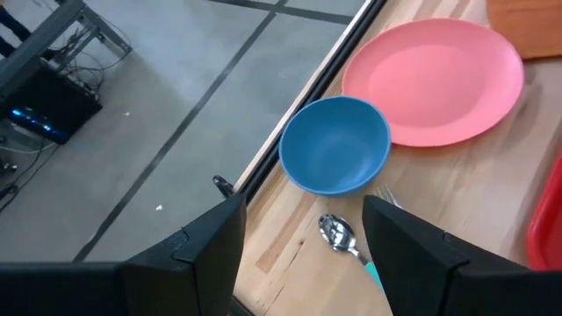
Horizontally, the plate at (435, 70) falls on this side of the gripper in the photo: right
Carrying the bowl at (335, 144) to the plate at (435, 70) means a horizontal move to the right in the frame.
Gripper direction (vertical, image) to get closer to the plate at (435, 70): up.
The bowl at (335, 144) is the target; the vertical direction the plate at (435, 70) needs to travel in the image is down.
